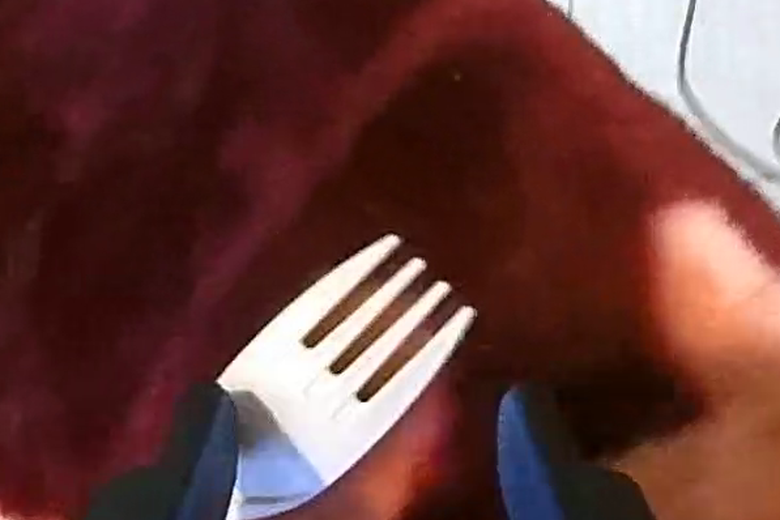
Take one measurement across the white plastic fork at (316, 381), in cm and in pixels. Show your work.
Actual size ≈ 2.7 cm
Opposite edges: (264, 329), (376, 442)
Size in pixels = √((376 − 264)² + (442 − 329)²) = 159 px
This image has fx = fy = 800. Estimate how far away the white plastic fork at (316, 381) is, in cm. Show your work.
Depth = focal length × actual size / size in pixels = 800 × 2.7 / 159 = 13.6 cm
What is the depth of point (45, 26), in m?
0.197
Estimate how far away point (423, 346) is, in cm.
13.1
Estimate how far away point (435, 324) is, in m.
0.132
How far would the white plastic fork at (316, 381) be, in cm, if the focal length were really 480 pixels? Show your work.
Depth = focal length × actual size / size in pixels = 480 × 2.7 / 159 = 8.2 cm
